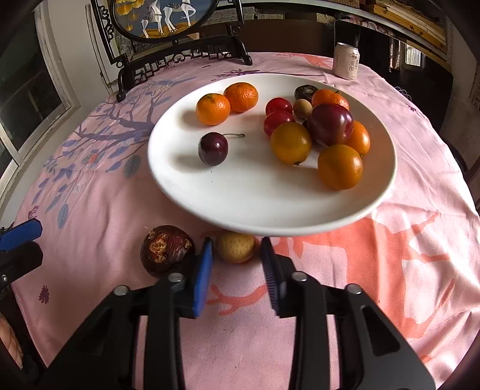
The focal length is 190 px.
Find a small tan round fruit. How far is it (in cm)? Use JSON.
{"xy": [234, 248], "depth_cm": 11.2}
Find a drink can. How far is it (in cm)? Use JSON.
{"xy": [347, 56], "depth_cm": 26.9}
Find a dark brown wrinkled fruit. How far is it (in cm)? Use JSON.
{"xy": [167, 244], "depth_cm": 11.5}
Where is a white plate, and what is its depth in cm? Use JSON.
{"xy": [254, 194], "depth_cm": 14.6}
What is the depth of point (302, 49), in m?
0.77
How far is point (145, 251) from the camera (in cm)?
11.2
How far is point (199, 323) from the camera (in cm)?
9.9
